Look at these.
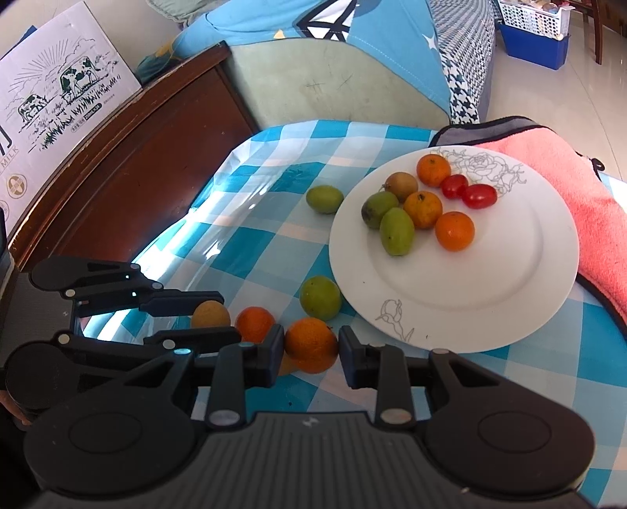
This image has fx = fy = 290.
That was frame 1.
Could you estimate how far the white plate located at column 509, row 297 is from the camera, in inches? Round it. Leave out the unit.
6
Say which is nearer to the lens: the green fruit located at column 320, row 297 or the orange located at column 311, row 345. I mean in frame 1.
orange
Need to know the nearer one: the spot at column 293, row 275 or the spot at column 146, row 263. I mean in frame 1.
spot at column 293, row 275
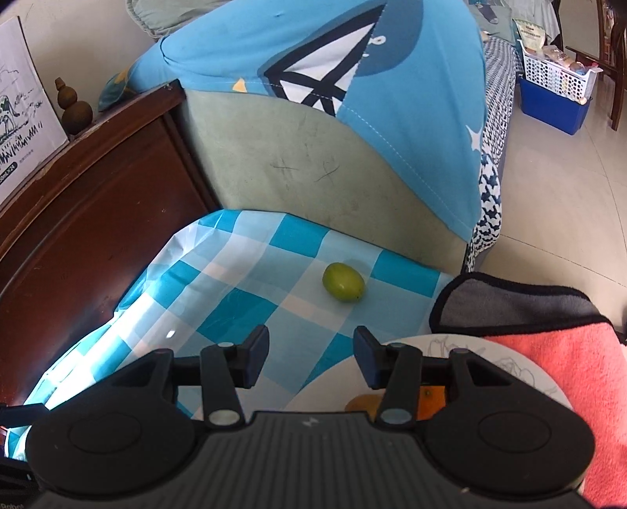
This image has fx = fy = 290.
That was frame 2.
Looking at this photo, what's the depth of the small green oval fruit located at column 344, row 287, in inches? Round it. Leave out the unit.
9
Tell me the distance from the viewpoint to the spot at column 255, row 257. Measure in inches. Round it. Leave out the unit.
11
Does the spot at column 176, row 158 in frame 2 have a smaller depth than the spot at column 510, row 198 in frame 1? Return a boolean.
False
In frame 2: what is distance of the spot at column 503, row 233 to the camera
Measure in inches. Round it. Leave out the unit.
25
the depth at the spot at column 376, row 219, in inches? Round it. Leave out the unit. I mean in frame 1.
9
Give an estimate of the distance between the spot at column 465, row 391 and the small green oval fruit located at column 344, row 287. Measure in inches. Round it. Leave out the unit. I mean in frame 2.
6
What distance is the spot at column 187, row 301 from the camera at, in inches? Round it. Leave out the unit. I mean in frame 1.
7
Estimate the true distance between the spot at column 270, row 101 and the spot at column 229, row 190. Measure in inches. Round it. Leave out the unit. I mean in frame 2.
6
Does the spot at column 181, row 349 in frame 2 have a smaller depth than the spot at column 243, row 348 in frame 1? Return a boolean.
False
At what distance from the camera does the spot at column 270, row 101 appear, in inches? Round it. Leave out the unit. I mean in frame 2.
8
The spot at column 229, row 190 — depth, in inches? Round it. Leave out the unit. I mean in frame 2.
14
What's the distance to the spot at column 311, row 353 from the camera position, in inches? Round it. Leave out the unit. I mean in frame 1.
5
